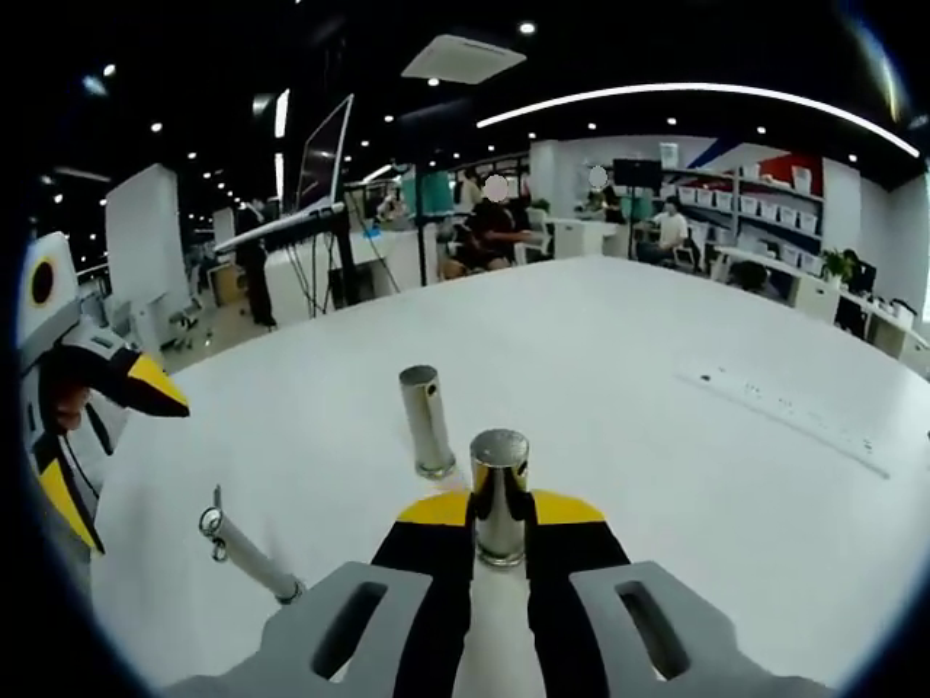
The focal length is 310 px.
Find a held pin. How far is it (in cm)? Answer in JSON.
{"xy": [500, 487], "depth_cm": 10.0}
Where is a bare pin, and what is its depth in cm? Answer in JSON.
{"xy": [426, 420], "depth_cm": 15.2}
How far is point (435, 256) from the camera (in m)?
2.056
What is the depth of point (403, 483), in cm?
16.4
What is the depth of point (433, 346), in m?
0.327
